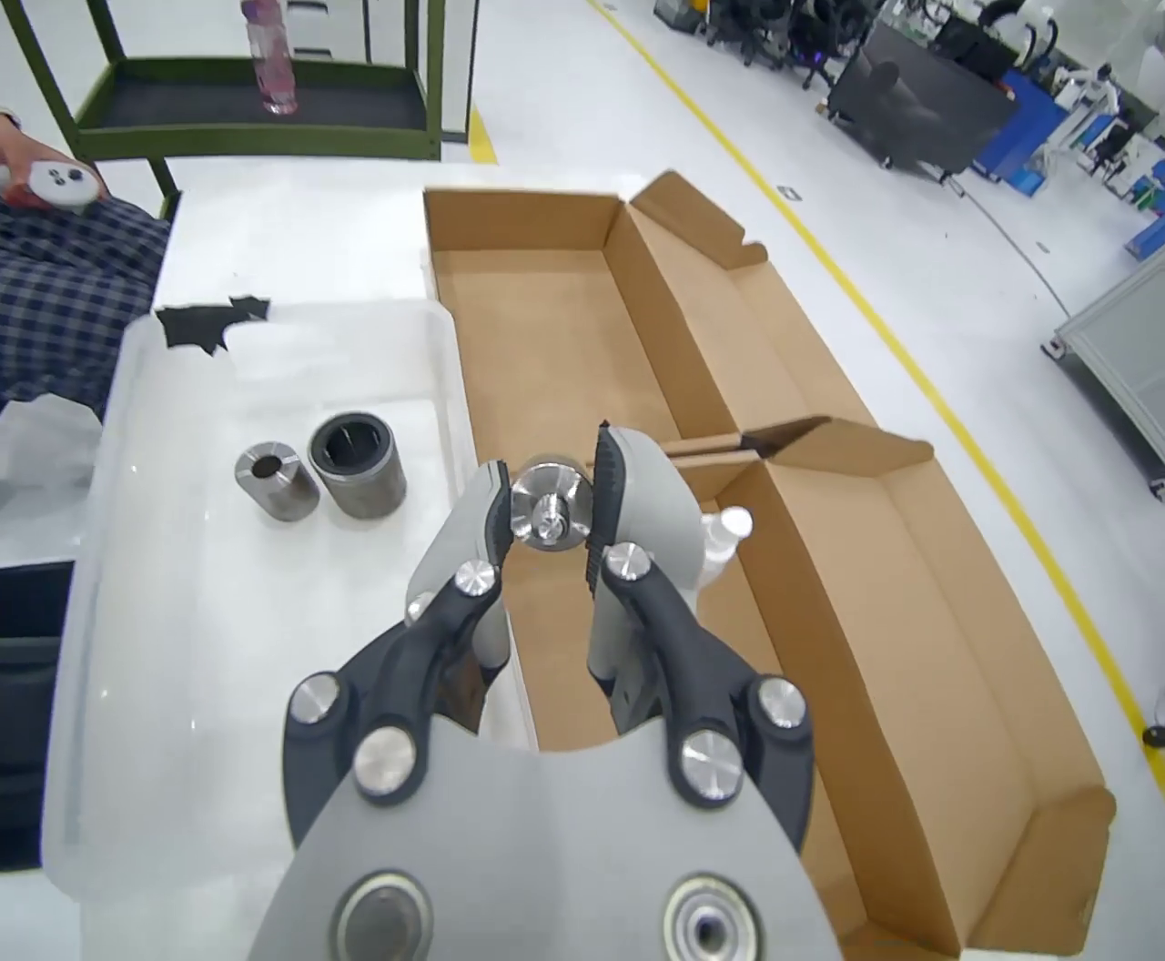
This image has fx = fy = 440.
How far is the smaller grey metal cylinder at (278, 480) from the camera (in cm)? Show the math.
Actual size ≈ 6.0 cm
Edges: (247, 449), (311, 512)
Apparent size = sqrt((311 - 247)^2 + (512 - 449)^2) = 90 px
Depth = focal length * actual size / apparent size = 440 * 6.0 / 90 = 29.3 cm
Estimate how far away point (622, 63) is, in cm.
261.2
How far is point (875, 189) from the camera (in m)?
2.577
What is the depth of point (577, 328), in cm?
45.3
